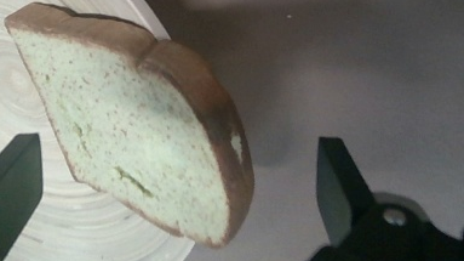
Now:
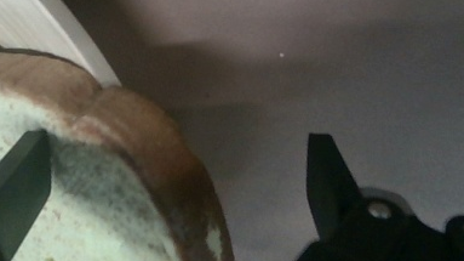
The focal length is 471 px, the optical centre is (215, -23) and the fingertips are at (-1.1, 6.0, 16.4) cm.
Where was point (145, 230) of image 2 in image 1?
[189, 135]
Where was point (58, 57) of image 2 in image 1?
[123, 20]
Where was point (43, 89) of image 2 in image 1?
[115, 41]
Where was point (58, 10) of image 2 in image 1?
out of view
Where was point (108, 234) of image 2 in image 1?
[162, 142]
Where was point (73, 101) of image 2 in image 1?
[137, 49]
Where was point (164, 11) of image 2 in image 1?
out of view
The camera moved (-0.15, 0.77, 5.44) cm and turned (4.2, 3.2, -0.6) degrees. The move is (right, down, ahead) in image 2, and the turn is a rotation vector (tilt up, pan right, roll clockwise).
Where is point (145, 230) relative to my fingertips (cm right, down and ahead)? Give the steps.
In image 1: (189, 135)
Lens distortion: small
With the camera's turn undone = (189, 135) rotated by (-4.2, -3.2, 0.6) degrees = (159, 175)
Parallax in y = 175 - 230 = -55 px
Pixels from centre = 175 - (-23) = 198 px
Depth = (focal length · move down - pixels from centre · move ahead) / parallax = (471 · 0.77 - 198 · 5.44) / (-55) = (362.67 - 1077.12) / (-55) = -714.45 / (-55) = 13.0 cm
Right of the camera = (x - centre x) · depth / focal length = (145 - 215) · 13.0 / 471 = -1.9 cm
Down from the camera = (y - centre y) · depth / focal length = (230 - (-23)) · 13.0 / 471 = 7.0 cm
From the fingertips = (right, down, depth) - fingertips = (-1.9, 7.0, 13.0) - (-1.1, 6.0, 16.4) = (-0.8, 1.0, -3.4) cm
Between the fingers? maybe
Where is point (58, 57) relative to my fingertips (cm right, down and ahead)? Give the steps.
In image 1: (123, 20)
Lens distortion: small
With the camera's turn undone = (123, 20) rotated by (-4.2, -3.2, 0.6) degrees = (94, 55)
Parallax in x = 94 - 58 = 36 px
Pixels from centre = 94 - 215 = -121 px
Depth = (focal length · move right - pixels from centre · move ahead) / parallax = (471 · (-0.15) - (-121) · 5.44) / 36 = (-70.65 - (-658.24)) / 36 = 587.59 / 36 = 16.3 cm
Right of the camera = (x - centre x) · depth / focal length = (58 - 215) · 16.3 / 471 = -5.4 cm
Down from the camera = (y - centre y) · depth / focal length = (57 - (-23)) · 16.3 / 471 = 2.8 cm
From the fingertips = (right, down, depth) - fingertips = (-5.4, 2.8, 16.3) - (-1.1, 6.0, 16.4) = (-4.3, -3.2, -0.1) cm
Between the fingers? no
